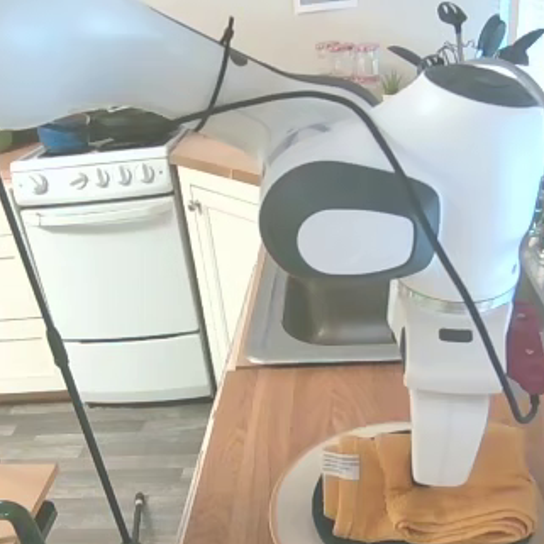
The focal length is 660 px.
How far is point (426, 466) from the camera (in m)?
0.45
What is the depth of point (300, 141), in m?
0.41
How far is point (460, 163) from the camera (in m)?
0.38
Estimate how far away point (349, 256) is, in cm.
40.0
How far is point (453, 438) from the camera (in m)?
0.44
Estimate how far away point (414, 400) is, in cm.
43.7
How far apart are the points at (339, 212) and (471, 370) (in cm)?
13.2
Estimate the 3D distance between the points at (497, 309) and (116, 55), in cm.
29.2
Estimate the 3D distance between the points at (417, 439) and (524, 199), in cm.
16.7
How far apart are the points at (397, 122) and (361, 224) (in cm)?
6.1
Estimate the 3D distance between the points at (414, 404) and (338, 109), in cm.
20.4
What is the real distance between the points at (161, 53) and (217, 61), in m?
0.04
